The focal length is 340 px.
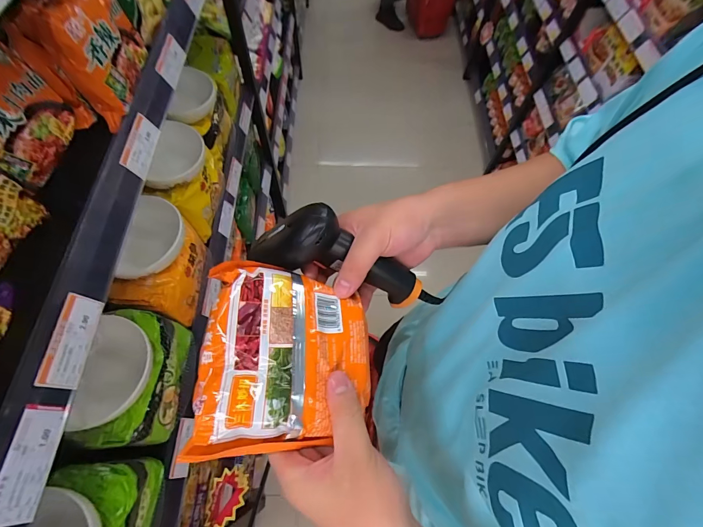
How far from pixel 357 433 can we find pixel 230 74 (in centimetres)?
101.6

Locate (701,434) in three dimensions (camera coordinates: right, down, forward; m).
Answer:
(0.153, 0.075, 0.150)

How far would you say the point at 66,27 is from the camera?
1.277 ft

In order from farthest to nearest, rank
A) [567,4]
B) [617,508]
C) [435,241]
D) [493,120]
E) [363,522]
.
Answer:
[493,120] → [567,4] → [435,241] → [363,522] → [617,508]

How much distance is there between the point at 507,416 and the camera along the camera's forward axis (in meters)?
0.24

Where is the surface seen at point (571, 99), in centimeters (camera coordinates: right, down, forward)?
(83.8, -62.5, 130.4)

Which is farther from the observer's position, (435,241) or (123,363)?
(123,363)

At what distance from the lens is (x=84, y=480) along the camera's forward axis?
46.6 cm

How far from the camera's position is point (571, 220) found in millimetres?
242

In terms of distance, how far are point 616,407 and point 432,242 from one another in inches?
7.72

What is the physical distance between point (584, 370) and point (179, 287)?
0.63 meters

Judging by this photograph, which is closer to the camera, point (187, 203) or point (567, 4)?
point (187, 203)

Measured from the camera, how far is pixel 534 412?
0.725 feet

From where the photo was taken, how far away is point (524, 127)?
1565 mm

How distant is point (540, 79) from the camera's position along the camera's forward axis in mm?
1478

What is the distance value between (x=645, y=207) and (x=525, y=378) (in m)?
0.13

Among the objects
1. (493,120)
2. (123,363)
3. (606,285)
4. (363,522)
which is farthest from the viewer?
(493,120)

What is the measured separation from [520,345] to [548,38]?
5.496ft

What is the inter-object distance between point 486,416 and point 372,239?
168 mm

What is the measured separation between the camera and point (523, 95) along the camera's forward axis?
1587 mm

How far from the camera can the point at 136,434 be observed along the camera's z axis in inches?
20.14

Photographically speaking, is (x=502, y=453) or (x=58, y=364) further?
(x=58, y=364)

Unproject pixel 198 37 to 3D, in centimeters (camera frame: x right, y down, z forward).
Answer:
(-43.3, -63.9, 96.5)
